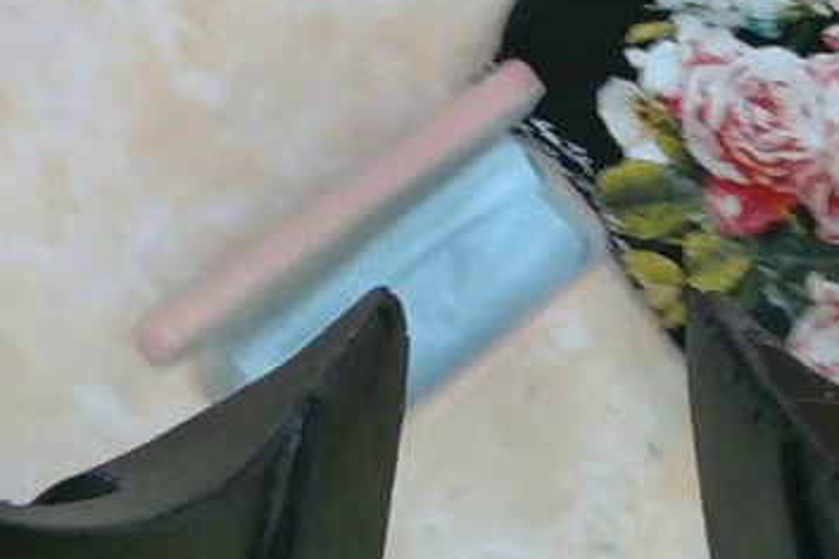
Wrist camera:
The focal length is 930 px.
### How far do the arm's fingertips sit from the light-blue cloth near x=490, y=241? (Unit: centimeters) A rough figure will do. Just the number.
24

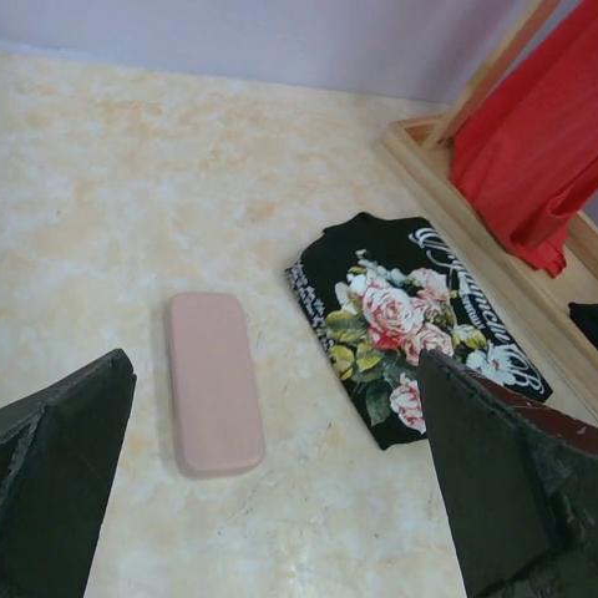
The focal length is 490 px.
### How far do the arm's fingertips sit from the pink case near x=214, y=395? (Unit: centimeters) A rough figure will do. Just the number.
27

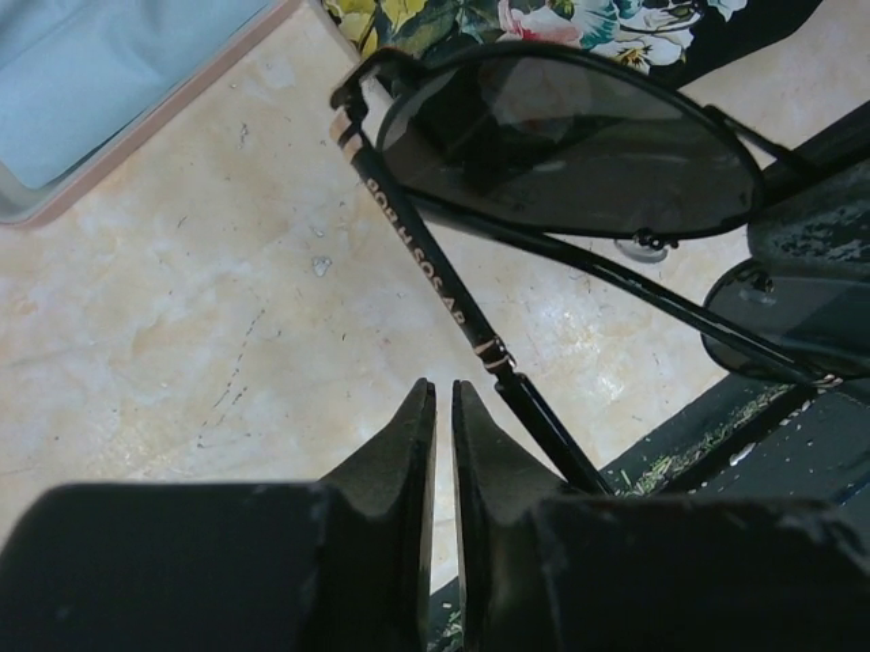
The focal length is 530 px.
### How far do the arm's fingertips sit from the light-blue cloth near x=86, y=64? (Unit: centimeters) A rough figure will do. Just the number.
20

